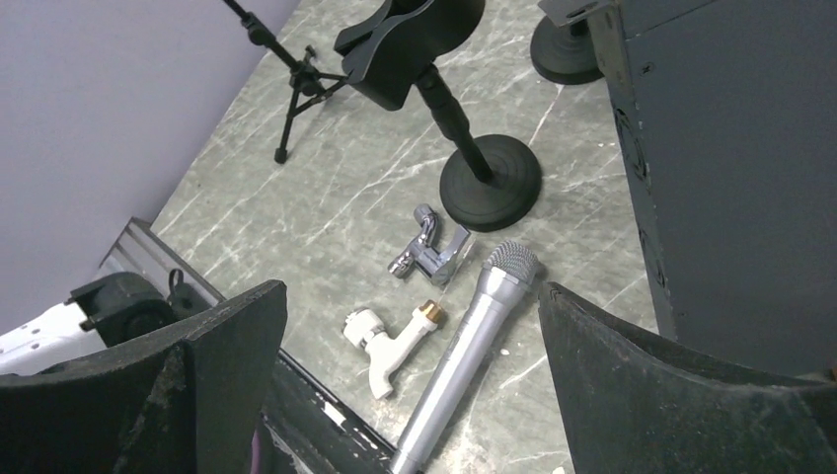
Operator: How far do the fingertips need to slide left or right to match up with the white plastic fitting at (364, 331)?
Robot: Left by 5.6 centimetres.
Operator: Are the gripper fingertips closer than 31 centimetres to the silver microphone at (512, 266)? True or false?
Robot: True.
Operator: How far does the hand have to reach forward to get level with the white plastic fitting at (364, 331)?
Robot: About 12.0 centimetres.
